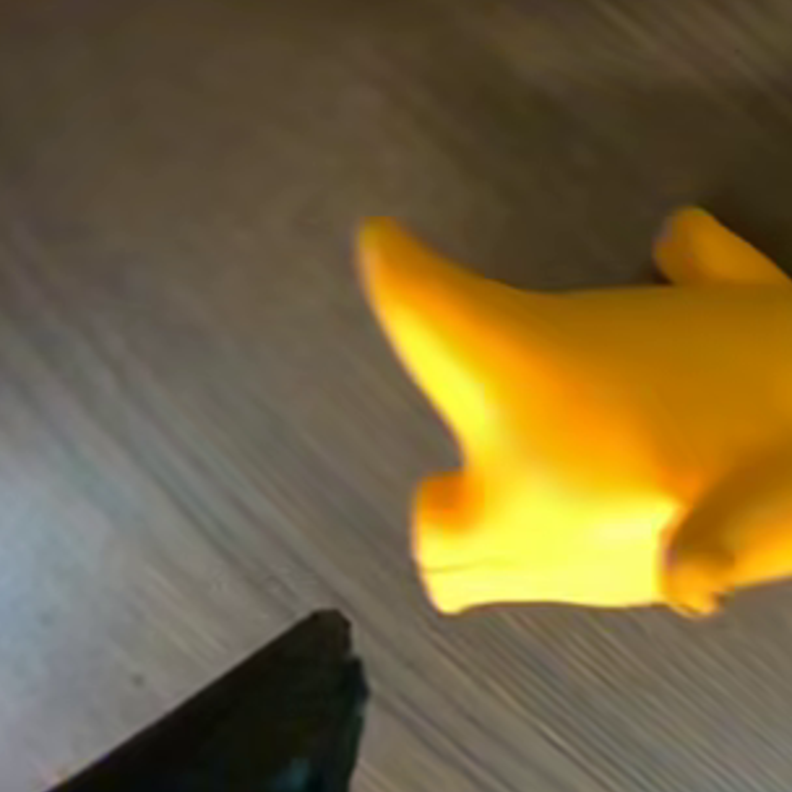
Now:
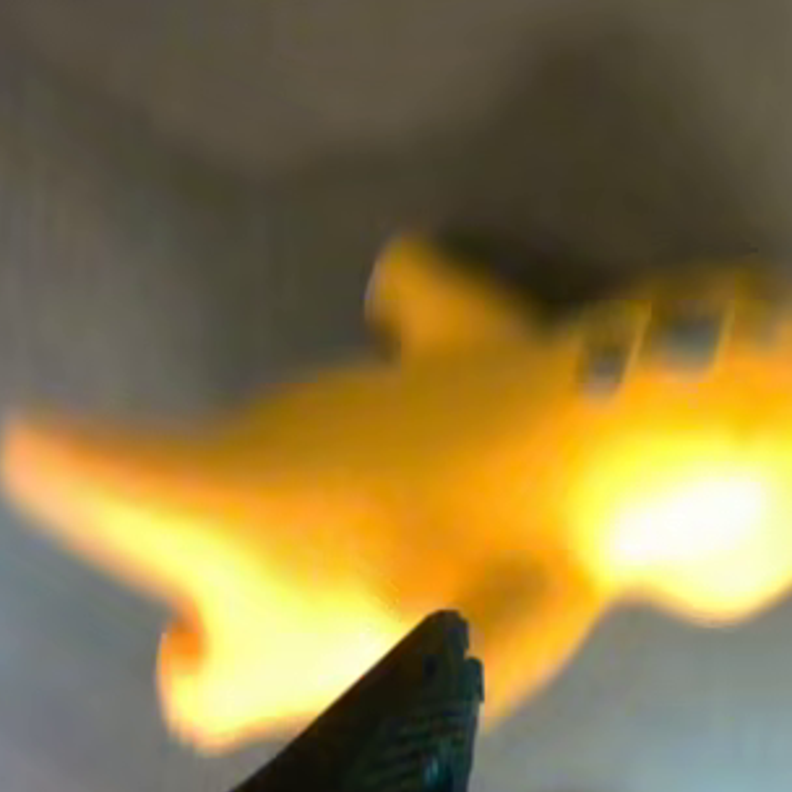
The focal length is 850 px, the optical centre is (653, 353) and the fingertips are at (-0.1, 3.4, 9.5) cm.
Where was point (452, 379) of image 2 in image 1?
[740, 299]
